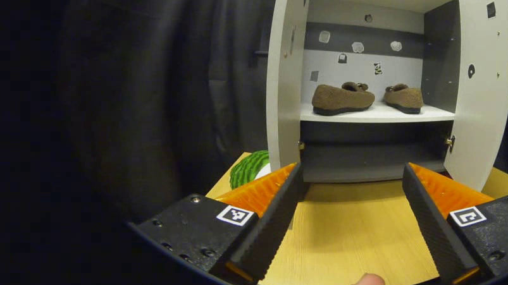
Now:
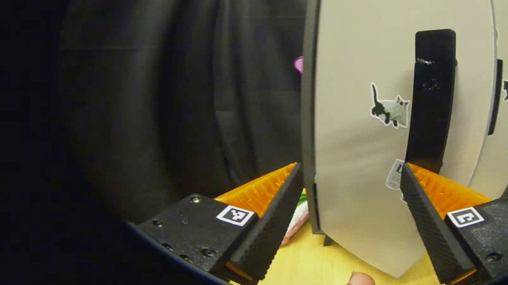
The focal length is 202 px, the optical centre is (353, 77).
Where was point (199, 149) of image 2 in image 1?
[193, 110]
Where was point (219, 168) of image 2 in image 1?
[207, 134]
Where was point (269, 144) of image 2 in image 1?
[251, 112]
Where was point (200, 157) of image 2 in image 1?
[194, 117]
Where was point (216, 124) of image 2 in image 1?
[208, 92]
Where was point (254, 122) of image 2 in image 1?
[240, 92]
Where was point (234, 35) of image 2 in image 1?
[230, 19]
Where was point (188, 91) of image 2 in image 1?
[191, 59]
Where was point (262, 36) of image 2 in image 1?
[253, 20]
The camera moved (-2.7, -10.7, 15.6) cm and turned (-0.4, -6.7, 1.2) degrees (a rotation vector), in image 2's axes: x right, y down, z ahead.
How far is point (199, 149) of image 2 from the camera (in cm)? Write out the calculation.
In image 1: (193, 110)
Lens distortion: too large to triangulate
Estimated depth ≈ 42.7 cm
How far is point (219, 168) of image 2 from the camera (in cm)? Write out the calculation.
In image 1: (207, 134)
Lens distortion: too large to triangulate
Estimated depth ≈ 50.2 cm
